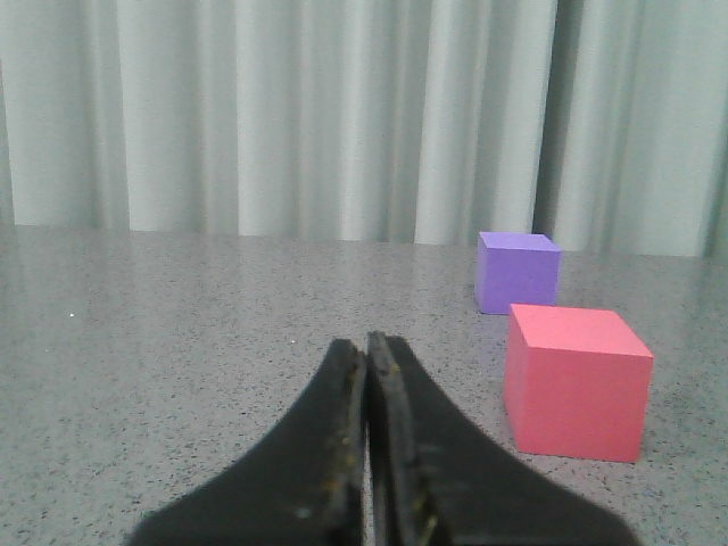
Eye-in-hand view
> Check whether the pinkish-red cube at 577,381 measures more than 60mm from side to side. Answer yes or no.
Yes.
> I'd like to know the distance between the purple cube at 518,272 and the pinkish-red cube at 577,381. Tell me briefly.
About 200mm apart.
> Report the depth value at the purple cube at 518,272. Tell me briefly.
Somewhere near 474mm.
